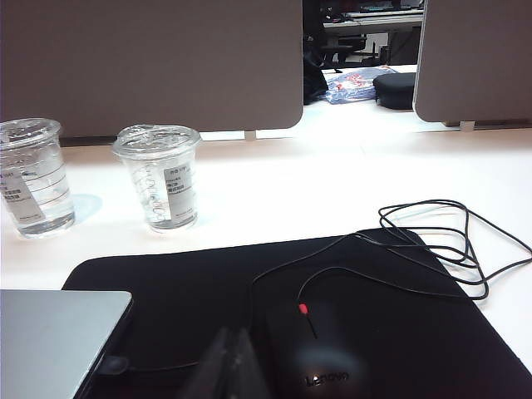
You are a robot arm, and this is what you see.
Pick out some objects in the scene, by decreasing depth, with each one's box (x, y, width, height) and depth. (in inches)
clear plastic bag: [324, 66, 73, 38], 39.0 in
clear plastic cup: [0, 118, 75, 120], 16.4 in
clear plastic cup: [112, 125, 89, 107], 15.1 in
black mouse pad: [63, 237, 469, 162], 10.9 in
silver laptop: [0, 290, 131, 109], 10.6 in
black Lenovo mouse: [268, 302, 102, 97], 9.3 in

